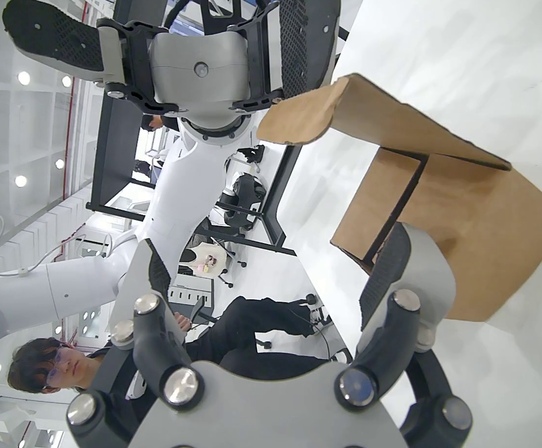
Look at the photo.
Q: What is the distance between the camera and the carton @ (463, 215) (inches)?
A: about 4.2 in
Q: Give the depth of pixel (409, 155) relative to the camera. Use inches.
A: about 5.2 in
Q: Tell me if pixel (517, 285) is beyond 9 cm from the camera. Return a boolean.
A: true
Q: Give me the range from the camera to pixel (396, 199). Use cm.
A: about 13.8 cm
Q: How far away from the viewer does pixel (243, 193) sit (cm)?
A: about 209.9 cm
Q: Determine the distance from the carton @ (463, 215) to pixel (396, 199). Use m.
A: about 0.037 m
